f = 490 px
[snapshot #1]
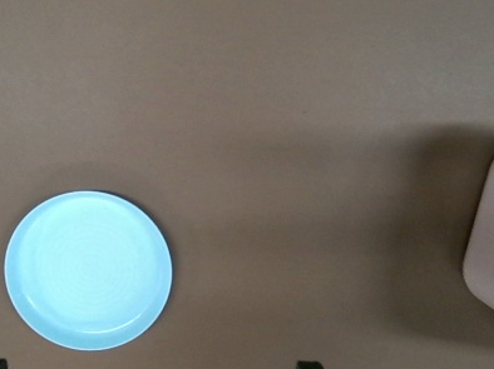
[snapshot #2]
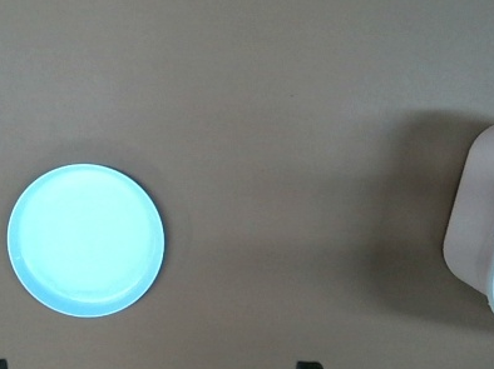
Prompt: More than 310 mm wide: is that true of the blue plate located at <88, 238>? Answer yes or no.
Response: No

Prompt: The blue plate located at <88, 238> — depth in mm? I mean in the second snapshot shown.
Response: I'd estimate 587 mm.

